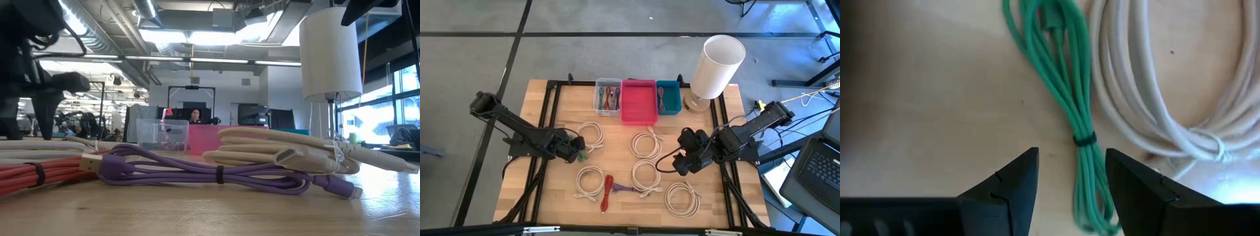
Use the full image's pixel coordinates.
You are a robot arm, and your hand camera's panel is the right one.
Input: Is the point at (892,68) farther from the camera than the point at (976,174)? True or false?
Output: false
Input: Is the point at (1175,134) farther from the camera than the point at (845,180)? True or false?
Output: true
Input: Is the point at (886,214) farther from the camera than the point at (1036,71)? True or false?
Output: false
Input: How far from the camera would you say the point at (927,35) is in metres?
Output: 0.099 meters
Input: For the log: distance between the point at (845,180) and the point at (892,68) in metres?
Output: 0.061 meters
